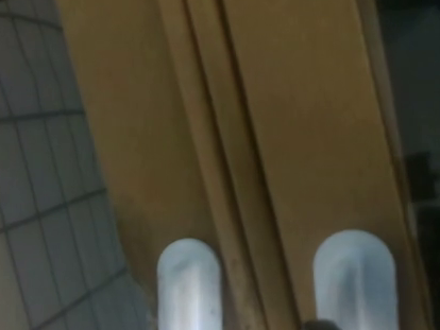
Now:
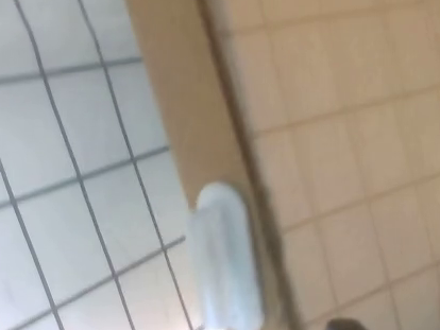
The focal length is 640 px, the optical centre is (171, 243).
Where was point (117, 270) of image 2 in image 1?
out of view
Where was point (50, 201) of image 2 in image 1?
out of view
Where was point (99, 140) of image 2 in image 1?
out of view
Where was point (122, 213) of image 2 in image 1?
out of view
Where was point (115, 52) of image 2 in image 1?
out of view
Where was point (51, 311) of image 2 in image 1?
out of view
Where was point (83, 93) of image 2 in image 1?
out of view
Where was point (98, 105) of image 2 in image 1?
out of view
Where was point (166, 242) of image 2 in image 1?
out of view
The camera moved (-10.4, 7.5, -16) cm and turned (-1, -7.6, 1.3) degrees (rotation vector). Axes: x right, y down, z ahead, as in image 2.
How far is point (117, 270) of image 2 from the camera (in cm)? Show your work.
In image 1: out of view, so can't triangulate
Estimated depth ≈ 31.8 cm
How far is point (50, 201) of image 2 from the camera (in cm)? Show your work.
In image 1: out of view, so can't triangulate
Estimated depth ≈ 29.4 cm
